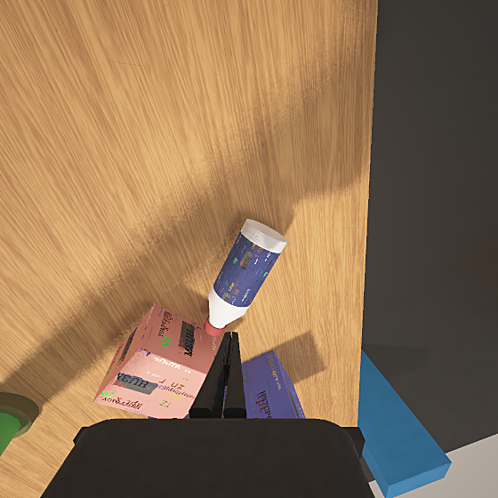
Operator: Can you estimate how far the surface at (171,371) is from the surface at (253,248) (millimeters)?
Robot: 179 mm
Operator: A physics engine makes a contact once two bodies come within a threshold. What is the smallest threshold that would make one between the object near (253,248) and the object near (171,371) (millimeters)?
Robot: 24 mm
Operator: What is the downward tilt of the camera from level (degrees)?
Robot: 64°
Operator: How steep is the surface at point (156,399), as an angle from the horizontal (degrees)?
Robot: 0°
